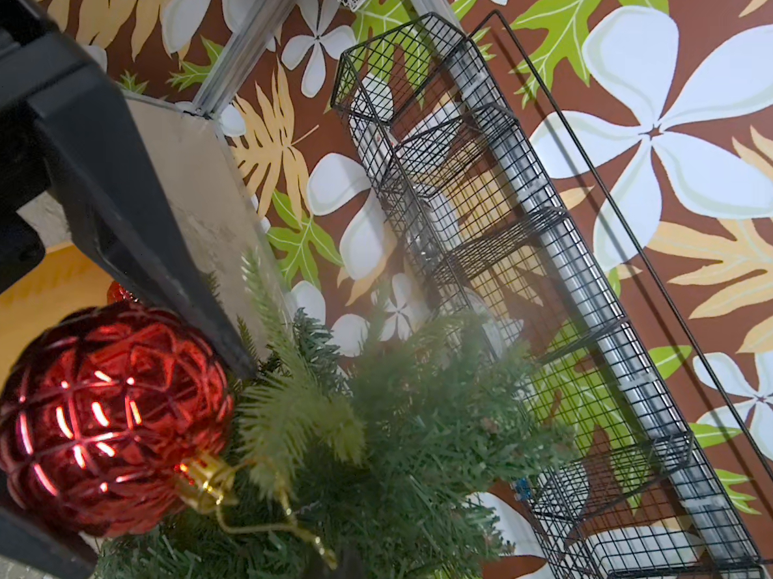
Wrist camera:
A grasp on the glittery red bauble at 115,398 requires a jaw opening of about 4.2 cm.
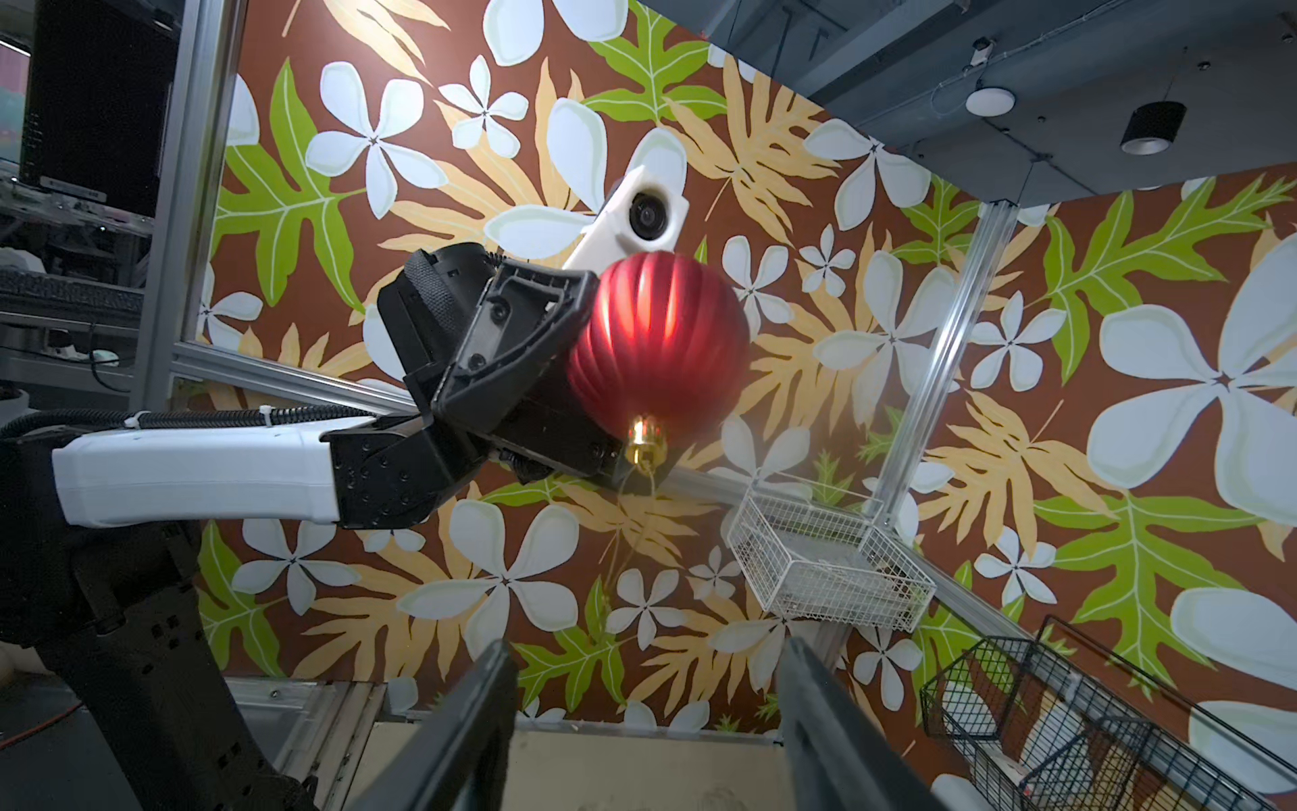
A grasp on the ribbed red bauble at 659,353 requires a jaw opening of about 5.3 cm.
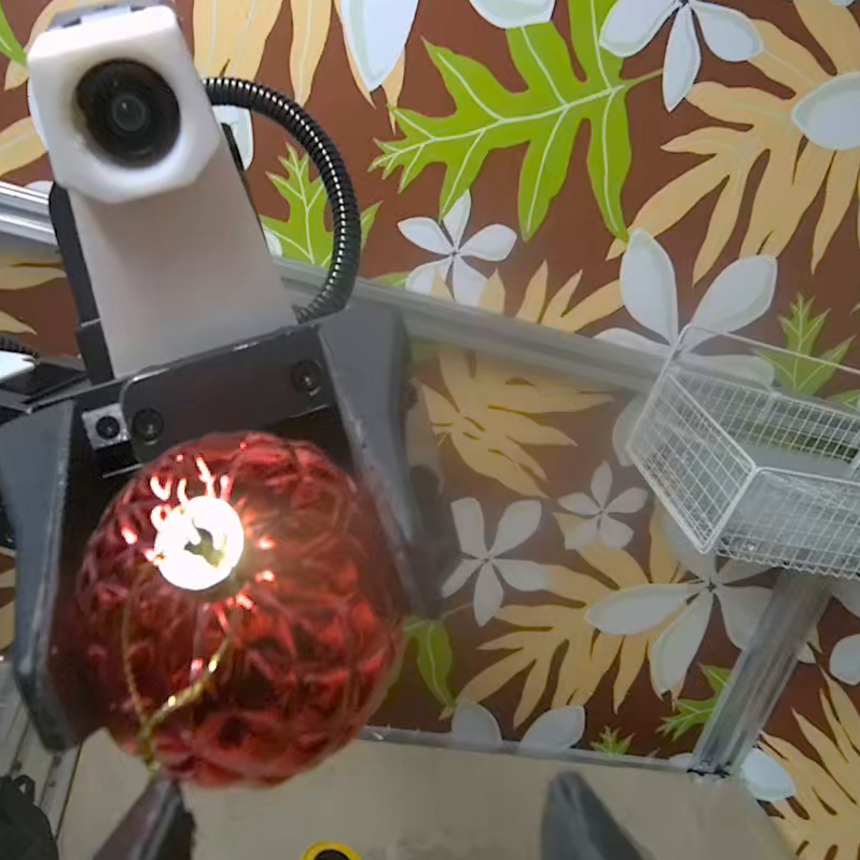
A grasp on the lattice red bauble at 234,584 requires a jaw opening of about 5.0 cm.
